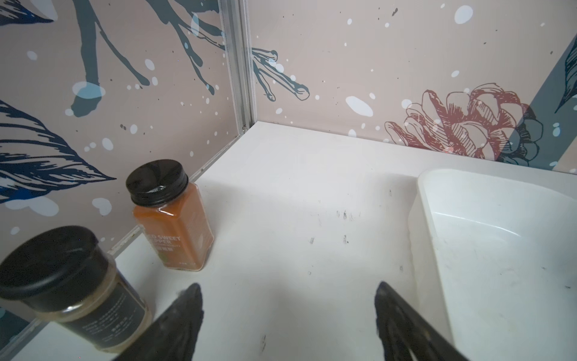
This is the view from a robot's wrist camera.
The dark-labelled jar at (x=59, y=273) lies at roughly 107 millimeters from the camera.
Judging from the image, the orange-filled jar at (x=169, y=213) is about 107 millimeters long.
